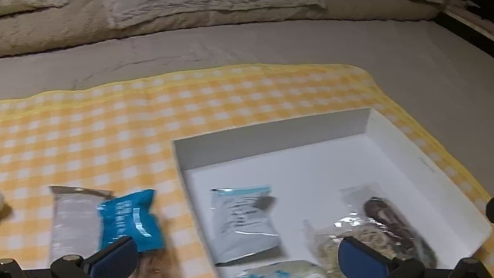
1. one word, left or right: which side of the grey-white packet at <245, 225> is the white shallow box at <419, 180> on in the picture?
right
2. Image-space vertical direction needed to move the grey-white packet at <245, 225> onto the white shallow box at <419, 180>: up or down?
up
3. To reach the white shallow box at <419, 180>, does the yellow checked cloth at <74, 131> need to go left or right, judging by the image?
right
4. Toward the blue packet at <130, 220>: must the grey-white packet at <245, 225> shift left or right in the frame?
left
5. The blue packet at <130, 220> is the target. Does the yellow checked cloth at <74, 131> need to go farther from the camera or closer to it to reach it? Answer with one word.
closer
6. Is the grey-white packet at <245, 225> skinnier than 1 inch?
No
7. Toward the grey-white packet at <245, 225>, does the yellow checked cloth at <74, 131> need to move up or down in the image?
down
8. Considering only the image's vertical axis, to reach the yellow checked cloth at <74, 131>, which way does the blue packet at <130, 220> need to move?
up
